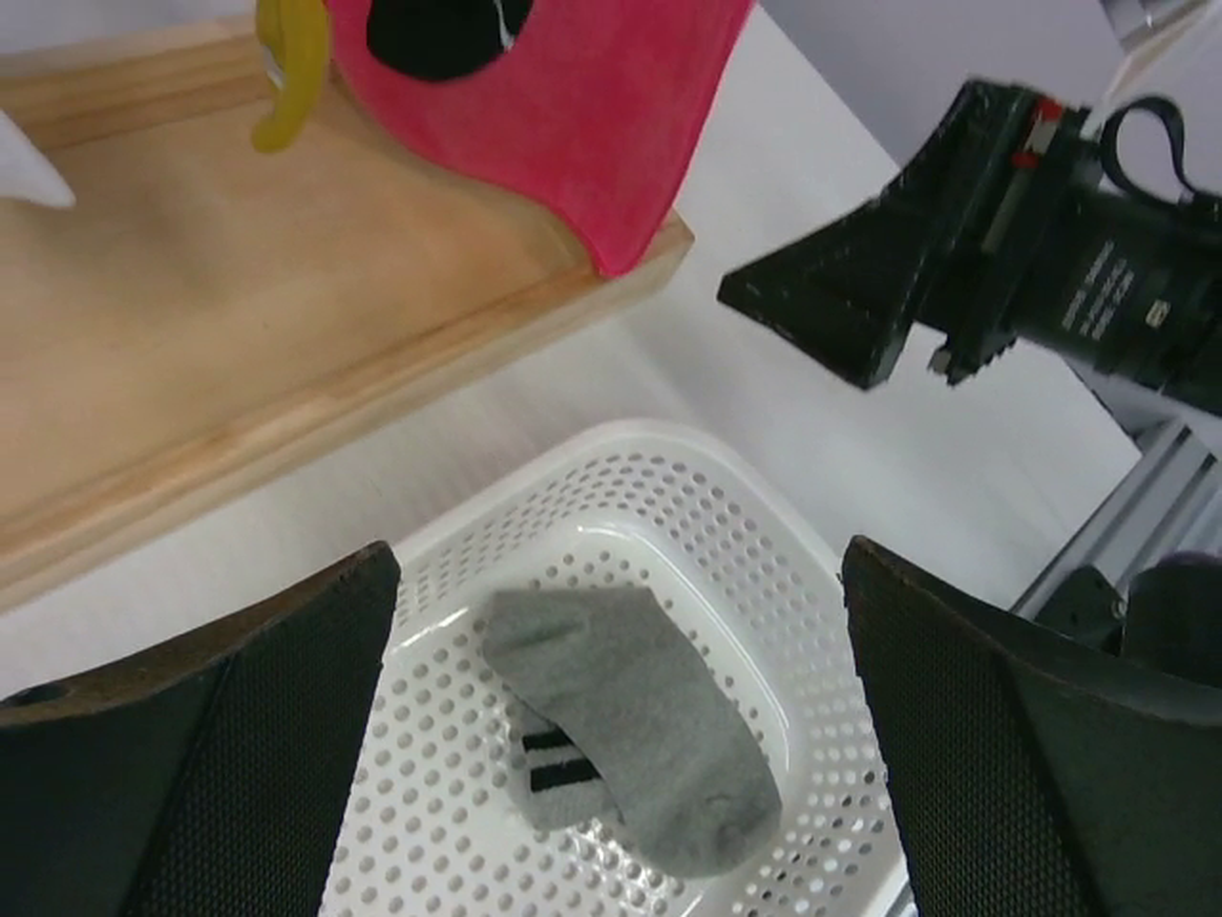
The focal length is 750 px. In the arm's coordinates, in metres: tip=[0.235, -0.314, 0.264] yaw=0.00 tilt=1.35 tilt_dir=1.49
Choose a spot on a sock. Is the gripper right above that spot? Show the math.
Sock: pixel (600, 663)
Where the gripper would land: (455, 714)
Error right in the image ≈ 0.067 m
Error up in the image ≈ 0.024 m
Image right, in the arm's axes = (cos(yaw), sin(yaw)) = (cos(0.00), sin(0.00)) = (1.000, 0.000)
Image up, in the arm's axes = (-sin(yaw), cos(yaw)) = (0.000, 1.000)
Move = error right × image right + error up × image up = 0.067 × (1.000, 0.000) + 0.024 × (0.000, 1.000) = (0.067, 0.024) m
New position = tip + move = (0.235, -0.314) + (0.067, 0.024) = (0.302, -0.290) m
Distance to move = √(0.067² + 0.024²) = 0.071 m
Lined up (within 0.02 m)? 0.071 ≥ 0.02, so no
